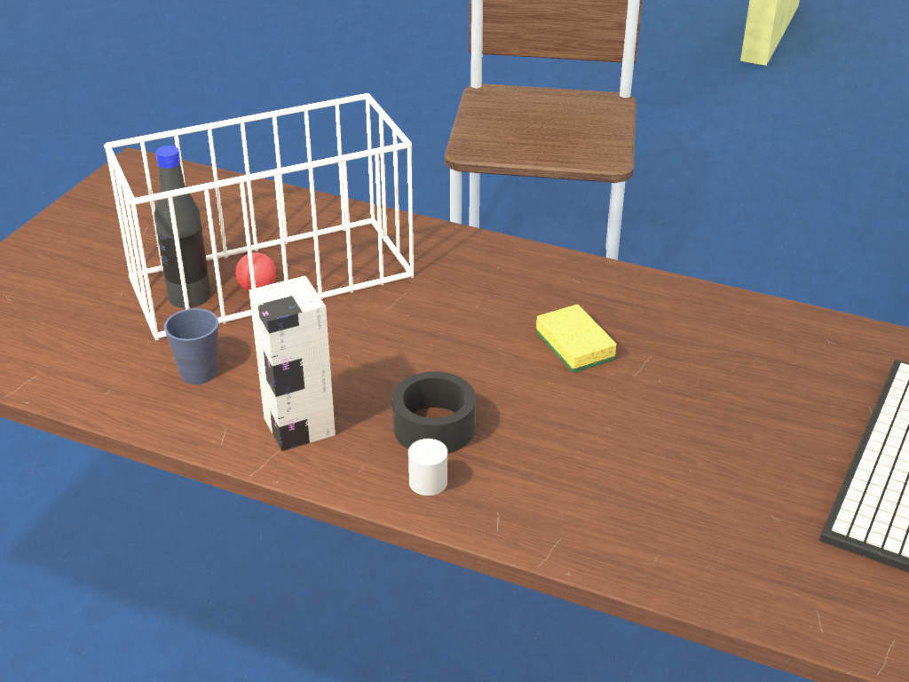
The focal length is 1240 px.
The camera sees pixel x=414, y=444 at a depth of 1.44 meters.
From where the picture was taken, the cylinder at pixel x=428, y=466 is about 1.42 meters away.
In camera coordinates, the box at pixel x=293, y=361 has a depth of 1.43 meters.
The camera sees the cup at pixel x=193, y=344 at a depth of 1.55 meters.
The camera sees pixel x=864, y=534 at a depth of 1.37 meters.
